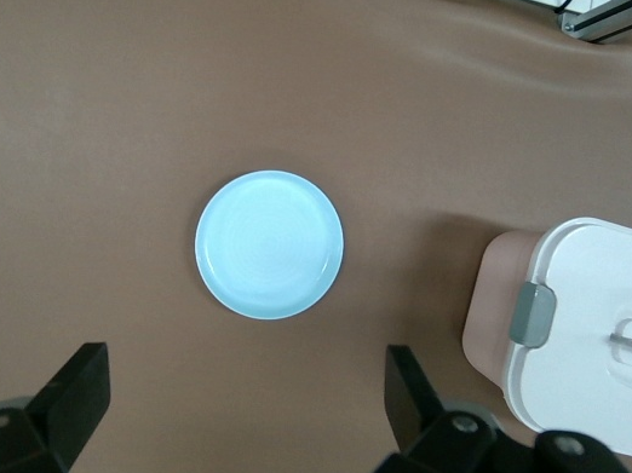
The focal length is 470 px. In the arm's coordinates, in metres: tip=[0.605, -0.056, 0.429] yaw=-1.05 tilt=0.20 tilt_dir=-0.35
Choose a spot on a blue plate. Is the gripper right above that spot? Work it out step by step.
Blue plate: at (268, 243)
Going straight down, the gripper lands at: (217, 258)
Error right in the picture ≈ 0.065 m
Error up in the picture ≈ 0.017 m
Picture right, in the arm's axes = (cos(yaw), sin(yaw)) = (cos(-1.05), sin(-1.05)) = (0.498, -0.867)
Picture up, in the arm's axes = (-sin(yaw), cos(yaw)) = (0.867, 0.498)
Move = error right · picture right + error up · picture up = 0.065 · (0.498, -0.867) + 0.017 · (0.867, 0.498) = (0.047, -0.048) m
Goal = tip + move = (0.605, -0.056) + (0.047, -0.048) = (0.652, -0.104) m
Distance to move = √(0.047² + (-0.048)²) = 0.067 m
Lined up (within 0.02 m)? 0.067 ≥ 0.02, so no
